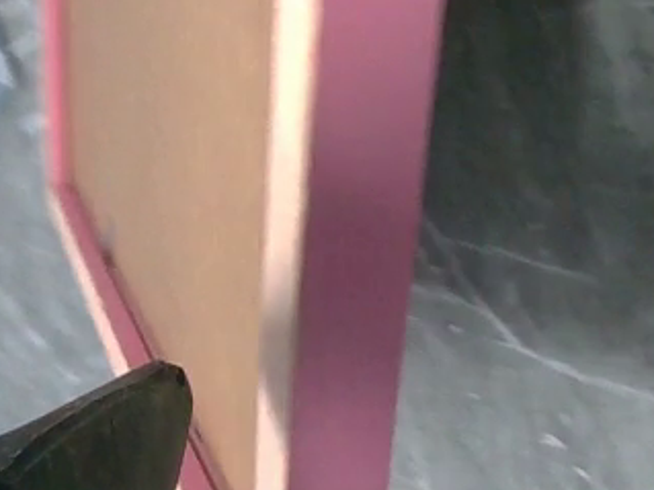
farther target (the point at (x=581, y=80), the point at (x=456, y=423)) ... point at (x=456, y=423)
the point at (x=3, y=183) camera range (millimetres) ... 550
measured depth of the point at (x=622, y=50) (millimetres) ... 224
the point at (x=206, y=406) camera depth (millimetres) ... 245
